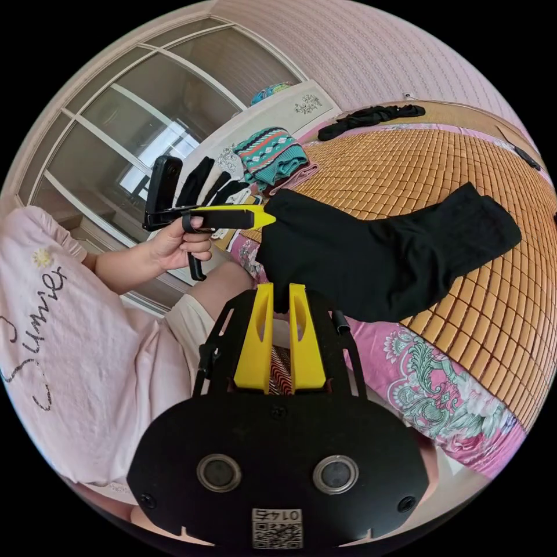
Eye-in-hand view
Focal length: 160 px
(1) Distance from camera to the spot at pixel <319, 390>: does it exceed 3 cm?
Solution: yes
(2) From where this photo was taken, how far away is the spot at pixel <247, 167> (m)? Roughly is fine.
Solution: approx. 0.69 m
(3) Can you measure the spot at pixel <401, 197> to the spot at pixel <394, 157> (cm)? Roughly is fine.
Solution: approx. 27 cm
